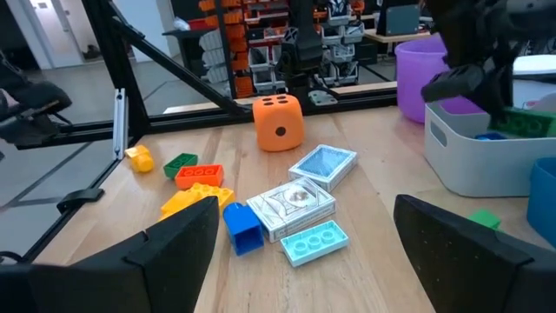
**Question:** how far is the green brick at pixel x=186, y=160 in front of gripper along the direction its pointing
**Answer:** 325 millimeters

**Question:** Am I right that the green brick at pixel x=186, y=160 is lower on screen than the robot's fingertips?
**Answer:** No

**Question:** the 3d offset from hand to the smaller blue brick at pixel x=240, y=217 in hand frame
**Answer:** Left by 54 millimeters, down by 112 millimeters and forward by 166 millimeters

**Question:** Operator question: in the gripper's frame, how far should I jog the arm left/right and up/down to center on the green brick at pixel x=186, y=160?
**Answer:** Left by 162 millimeters and down by 108 millimeters

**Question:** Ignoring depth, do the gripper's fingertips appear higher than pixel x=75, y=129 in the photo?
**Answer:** No

